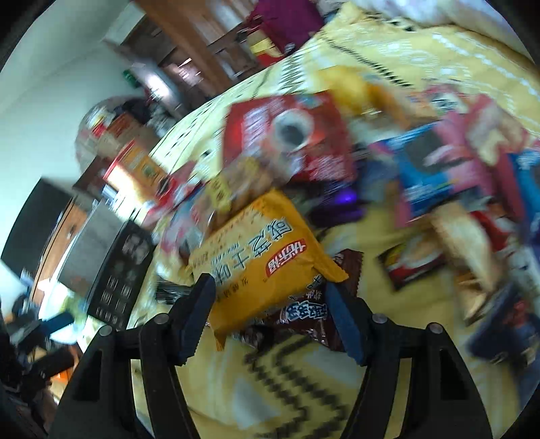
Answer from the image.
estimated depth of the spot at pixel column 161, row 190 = 37.0 centimeters.
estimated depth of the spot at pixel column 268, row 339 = 12.3 centimeters.
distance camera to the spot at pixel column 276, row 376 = 10.3 centimeters.
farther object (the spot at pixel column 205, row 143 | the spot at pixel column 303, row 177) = The spot at pixel column 205, row 143.
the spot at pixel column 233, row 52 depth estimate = 134.7 centimeters.
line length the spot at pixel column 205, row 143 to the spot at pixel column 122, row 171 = 24.9 centimeters.
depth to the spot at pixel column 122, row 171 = 29.6 centimeters.
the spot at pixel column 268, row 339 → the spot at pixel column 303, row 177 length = 11.0 centimeters.
